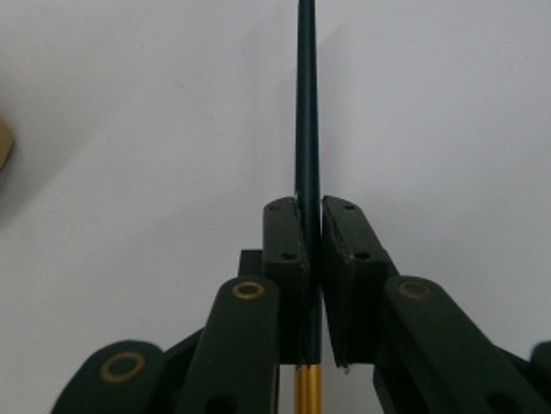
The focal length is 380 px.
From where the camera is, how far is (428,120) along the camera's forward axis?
5.35 inches

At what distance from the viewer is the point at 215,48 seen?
0.143 metres

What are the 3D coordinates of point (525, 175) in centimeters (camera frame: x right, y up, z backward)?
(8.6, 1.1, -13.2)

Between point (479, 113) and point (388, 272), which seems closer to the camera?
point (388, 272)

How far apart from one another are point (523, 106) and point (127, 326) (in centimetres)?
15.7

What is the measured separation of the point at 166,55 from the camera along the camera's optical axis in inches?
5.63

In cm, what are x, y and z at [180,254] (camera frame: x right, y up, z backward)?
(-3.2, -1.6, -12.9)

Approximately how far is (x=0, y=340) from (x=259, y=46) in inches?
5.38

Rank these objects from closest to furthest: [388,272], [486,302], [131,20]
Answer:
[388,272]
[486,302]
[131,20]

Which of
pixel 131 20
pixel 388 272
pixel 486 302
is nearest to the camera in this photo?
pixel 388 272

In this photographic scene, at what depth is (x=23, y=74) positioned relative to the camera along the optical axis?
0.469 ft

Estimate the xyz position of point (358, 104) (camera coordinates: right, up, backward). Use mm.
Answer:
(30, 37, -138)

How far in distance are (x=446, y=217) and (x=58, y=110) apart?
144 mm

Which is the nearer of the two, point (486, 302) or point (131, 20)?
point (486, 302)

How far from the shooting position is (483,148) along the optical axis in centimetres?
13.4

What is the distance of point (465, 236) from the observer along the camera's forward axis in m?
0.128

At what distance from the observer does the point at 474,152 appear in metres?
0.133

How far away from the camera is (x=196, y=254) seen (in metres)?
0.129

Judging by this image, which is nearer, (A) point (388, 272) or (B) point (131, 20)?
(A) point (388, 272)

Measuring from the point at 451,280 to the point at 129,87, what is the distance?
13.2 cm

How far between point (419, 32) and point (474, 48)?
21 mm

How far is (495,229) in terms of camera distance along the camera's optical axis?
0.422 ft

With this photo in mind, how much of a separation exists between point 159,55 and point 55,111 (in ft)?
0.144
